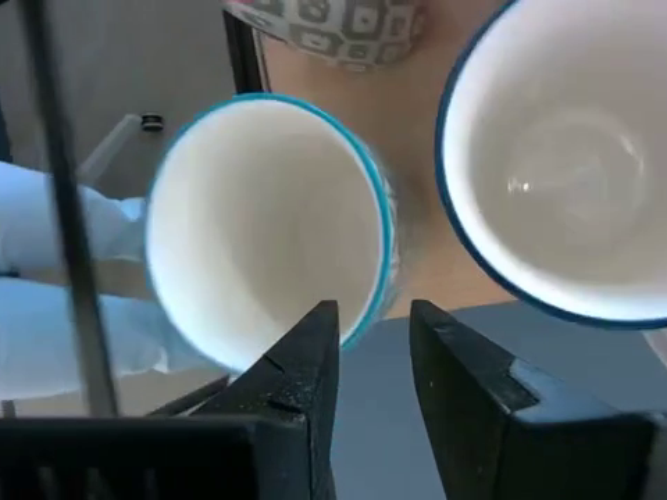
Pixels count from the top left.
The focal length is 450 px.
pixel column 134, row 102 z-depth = 121.4 cm
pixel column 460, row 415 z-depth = 7.6 cm
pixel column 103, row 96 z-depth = 124.6 cm
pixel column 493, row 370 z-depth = 7.1 cm
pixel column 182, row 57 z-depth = 115.7 cm
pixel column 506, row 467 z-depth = 6.1 cm
